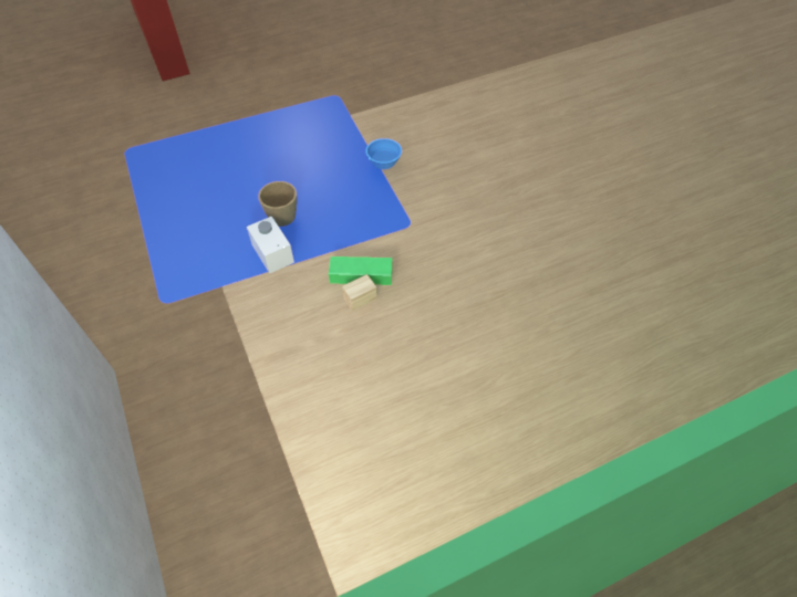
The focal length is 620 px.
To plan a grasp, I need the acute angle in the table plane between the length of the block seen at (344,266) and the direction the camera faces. 88°
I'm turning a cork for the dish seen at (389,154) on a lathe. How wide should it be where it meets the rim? 0.07 meters
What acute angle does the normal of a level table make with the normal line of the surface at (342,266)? 0°
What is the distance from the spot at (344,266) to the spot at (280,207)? 0.17 meters
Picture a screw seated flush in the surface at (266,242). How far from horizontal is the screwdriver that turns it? 89°
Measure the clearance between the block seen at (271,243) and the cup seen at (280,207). 0.01 meters
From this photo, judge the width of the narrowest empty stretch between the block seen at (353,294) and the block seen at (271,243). 0.13 meters
